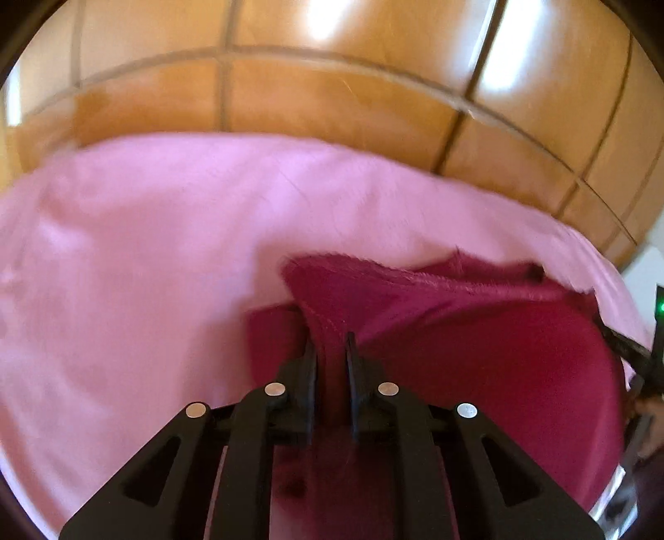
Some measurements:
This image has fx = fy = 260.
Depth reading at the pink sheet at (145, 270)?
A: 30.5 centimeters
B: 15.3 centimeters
B
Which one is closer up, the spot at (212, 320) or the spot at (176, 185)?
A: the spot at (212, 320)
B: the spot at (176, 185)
A
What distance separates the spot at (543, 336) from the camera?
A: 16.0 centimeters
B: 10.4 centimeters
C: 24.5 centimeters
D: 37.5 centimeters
A
